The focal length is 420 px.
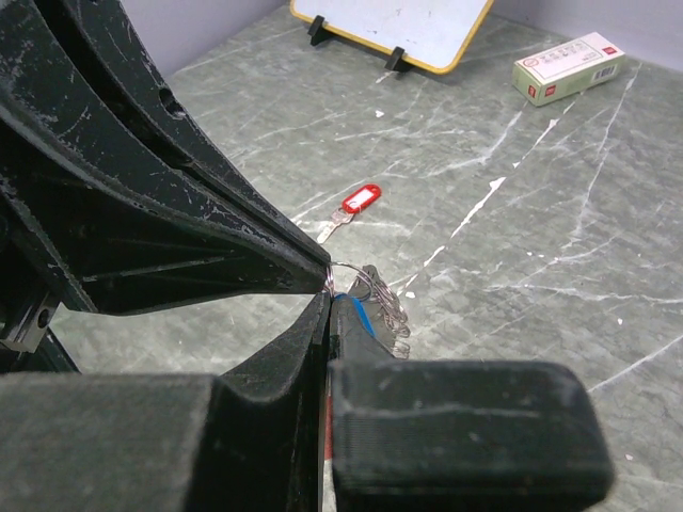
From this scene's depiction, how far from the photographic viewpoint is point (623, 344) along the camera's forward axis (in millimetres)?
342

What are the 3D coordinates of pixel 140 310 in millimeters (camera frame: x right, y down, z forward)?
(-74, 20, 147)

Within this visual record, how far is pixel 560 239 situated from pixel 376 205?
0.609 feet

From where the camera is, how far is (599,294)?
367 millimetres

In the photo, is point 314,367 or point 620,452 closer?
point 314,367

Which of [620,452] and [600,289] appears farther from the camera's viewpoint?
[600,289]

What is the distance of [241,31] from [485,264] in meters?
0.589

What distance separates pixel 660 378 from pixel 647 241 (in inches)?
5.23

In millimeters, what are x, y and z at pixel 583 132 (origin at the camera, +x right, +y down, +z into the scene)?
(267, -138, 476)

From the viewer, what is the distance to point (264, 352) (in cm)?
9.3

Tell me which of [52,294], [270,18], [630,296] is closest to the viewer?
[52,294]

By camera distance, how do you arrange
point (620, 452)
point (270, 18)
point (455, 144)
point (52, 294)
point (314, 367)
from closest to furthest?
1. point (314, 367)
2. point (52, 294)
3. point (620, 452)
4. point (455, 144)
5. point (270, 18)

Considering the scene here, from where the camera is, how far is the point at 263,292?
15.8 cm

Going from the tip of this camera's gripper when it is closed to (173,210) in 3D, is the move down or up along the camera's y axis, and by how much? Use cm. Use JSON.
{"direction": "up", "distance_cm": 2.8}

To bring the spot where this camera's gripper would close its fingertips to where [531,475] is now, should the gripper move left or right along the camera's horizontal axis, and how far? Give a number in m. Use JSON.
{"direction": "right", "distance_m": 0.016}

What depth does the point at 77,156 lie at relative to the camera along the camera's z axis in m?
0.090

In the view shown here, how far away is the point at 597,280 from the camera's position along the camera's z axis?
375 millimetres

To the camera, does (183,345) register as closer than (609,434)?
No

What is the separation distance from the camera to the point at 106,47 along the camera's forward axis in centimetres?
9.9

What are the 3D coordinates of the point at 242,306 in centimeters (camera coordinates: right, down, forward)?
(-10.2, 5.1, 40.2)

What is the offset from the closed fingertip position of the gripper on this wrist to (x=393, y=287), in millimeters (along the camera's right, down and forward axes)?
(44, 15, 244)

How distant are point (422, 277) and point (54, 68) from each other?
343mm

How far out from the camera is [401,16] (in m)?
0.555

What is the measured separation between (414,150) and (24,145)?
43.4 cm

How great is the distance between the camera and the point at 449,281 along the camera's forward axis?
391 millimetres

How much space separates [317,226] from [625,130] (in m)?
0.365

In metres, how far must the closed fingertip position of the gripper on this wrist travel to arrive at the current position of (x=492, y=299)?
0.264
